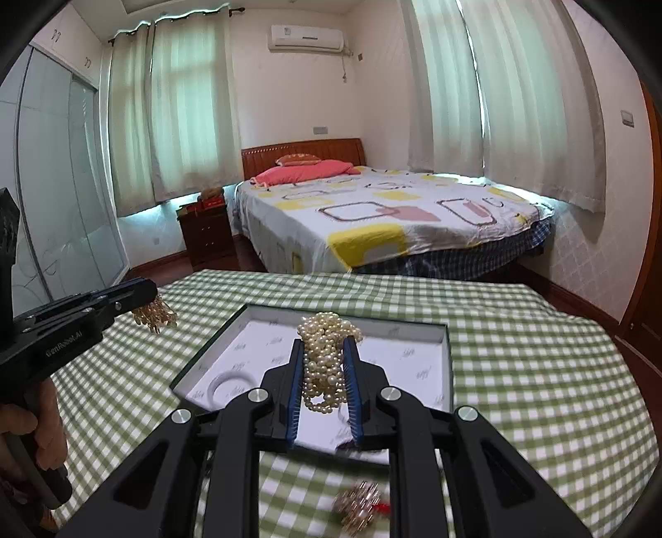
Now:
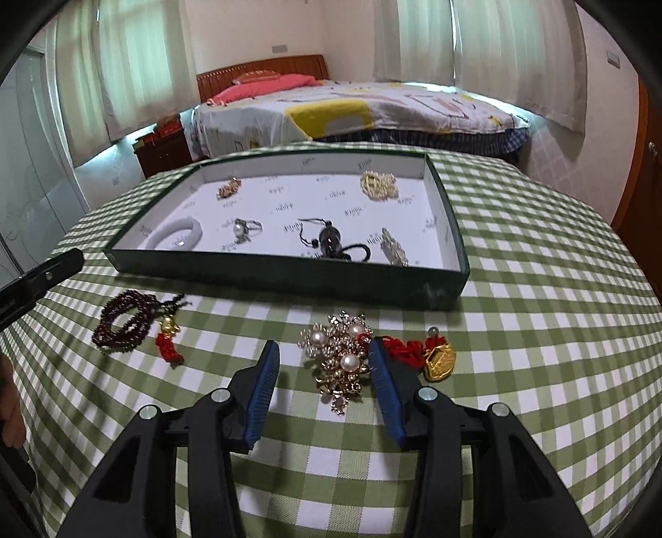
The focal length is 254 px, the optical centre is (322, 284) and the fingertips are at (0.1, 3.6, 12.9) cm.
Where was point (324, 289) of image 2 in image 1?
[352, 460]
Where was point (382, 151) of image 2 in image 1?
[410, 320]
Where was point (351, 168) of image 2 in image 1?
[382, 333]
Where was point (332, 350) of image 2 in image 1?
[352, 508]
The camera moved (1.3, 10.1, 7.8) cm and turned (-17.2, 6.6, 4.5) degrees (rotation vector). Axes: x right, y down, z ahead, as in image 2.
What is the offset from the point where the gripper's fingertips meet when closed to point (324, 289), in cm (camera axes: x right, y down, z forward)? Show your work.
Same point in image 1: (352, 460)
Lens distortion: too large to triangulate
Depth by eye ≈ 16.0 cm
Right of the camera = (x - centre x) · depth / focal length = (324 - 322) · 16.0 / 254 = 0.1 cm
Down from the camera = (y - centre y) · depth / focal length = (289 - 284) · 16.0 / 254 = 0.3 cm
From the fingertips = (right, down, depth) - fingertips = (0.1, 0.3, 16.0) - (0.1, 3.6, 12.9) = (0.0, -3.3, 3.1) cm
Between the fingers? no
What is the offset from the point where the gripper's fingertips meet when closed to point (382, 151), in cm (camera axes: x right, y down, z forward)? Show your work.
Same point in image 1: (410, 320)
Lens distortion: too large to triangulate
Depth by eye ≈ 27.0 cm
Right of the camera ≈ 7.3 cm
Down from the camera ≈ -16.0 cm
From the fingertips = (right, down, depth) - fingertips = (7.3, -16.0, 27.0) - (0.1, 3.6, 12.9) = (7.2, -19.6, 14.1) cm
Between the fingers? no
